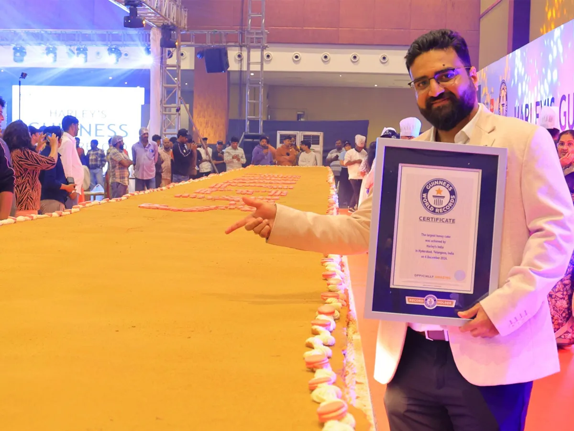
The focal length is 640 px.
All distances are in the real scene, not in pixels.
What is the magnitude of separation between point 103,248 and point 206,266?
48cm

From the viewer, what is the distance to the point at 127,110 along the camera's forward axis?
1498 cm

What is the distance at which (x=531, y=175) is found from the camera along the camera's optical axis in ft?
3.85

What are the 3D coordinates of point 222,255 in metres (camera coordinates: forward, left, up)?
(2.29, 0.23, -0.14)

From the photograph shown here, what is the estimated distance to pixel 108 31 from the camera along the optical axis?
13477mm

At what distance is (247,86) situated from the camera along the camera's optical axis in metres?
13.3

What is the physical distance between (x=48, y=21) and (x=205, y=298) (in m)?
13.9

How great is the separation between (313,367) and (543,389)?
6.75 feet

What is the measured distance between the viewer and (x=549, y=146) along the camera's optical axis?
3.94ft

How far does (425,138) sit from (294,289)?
0.62 meters

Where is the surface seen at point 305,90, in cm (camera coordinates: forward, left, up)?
(1945, -56, 379)

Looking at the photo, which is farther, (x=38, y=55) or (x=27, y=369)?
(x=38, y=55)

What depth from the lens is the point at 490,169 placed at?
3.90 feet

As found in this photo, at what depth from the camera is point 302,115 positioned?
63.7 feet

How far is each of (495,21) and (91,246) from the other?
41.9 feet

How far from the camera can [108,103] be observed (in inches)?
593

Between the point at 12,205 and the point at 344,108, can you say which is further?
the point at 344,108

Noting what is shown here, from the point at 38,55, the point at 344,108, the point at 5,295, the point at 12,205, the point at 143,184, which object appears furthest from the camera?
the point at 344,108

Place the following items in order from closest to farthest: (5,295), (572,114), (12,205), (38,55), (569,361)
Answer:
1. (5,295)
2. (569,361)
3. (12,205)
4. (572,114)
5. (38,55)

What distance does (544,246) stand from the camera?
1.13 meters

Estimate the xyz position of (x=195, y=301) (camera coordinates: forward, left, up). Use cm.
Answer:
(162, 23, -22)

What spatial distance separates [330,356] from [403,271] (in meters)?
0.22

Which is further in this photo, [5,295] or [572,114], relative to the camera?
[572,114]
